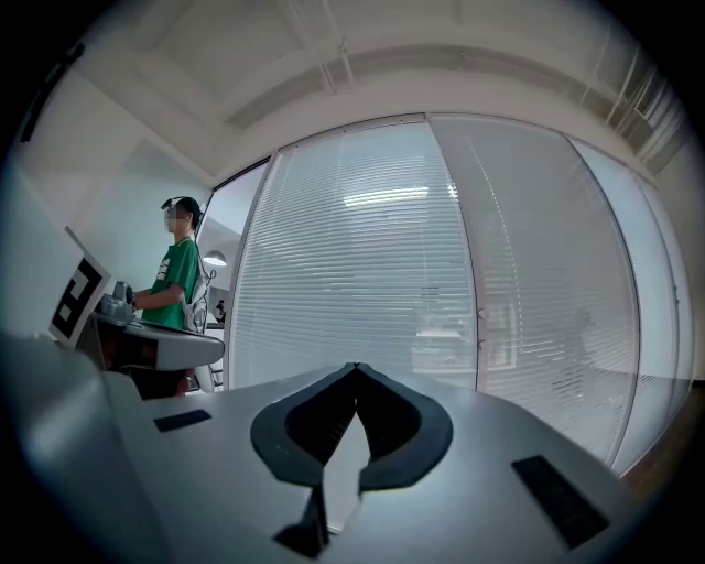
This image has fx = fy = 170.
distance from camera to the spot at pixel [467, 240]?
19.9 inches
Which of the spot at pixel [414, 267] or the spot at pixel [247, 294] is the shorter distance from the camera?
The spot at pixel [414, 267]
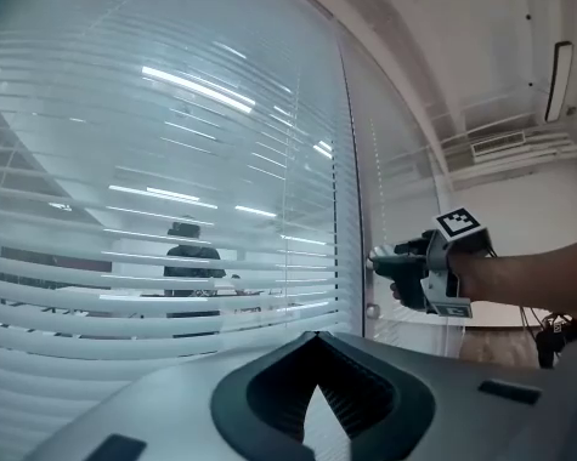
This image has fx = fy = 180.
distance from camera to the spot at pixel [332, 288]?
11.1 inches
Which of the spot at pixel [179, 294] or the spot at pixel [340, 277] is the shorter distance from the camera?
The spot at pixel [179, 294]
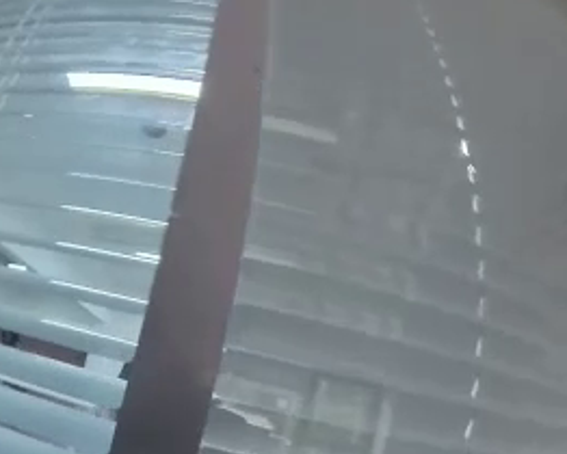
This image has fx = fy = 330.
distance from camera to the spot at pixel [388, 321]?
6.5 inches
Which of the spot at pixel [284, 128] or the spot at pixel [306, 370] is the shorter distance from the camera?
The spot at pixel [306, 370]
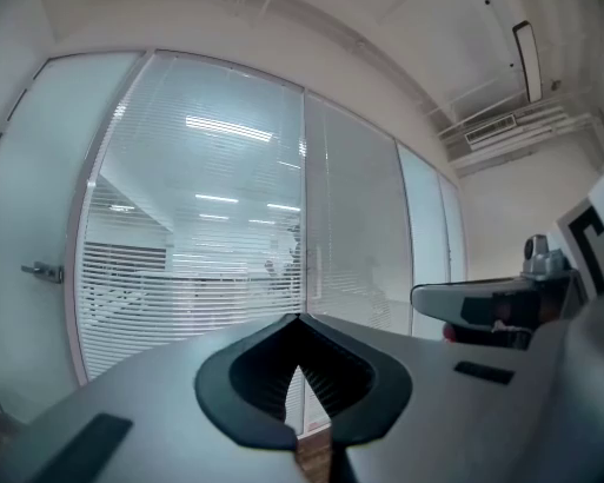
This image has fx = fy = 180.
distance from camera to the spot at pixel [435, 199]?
83.1 inches
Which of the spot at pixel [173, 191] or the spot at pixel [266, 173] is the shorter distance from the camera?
The spot at pixel [173, 191]
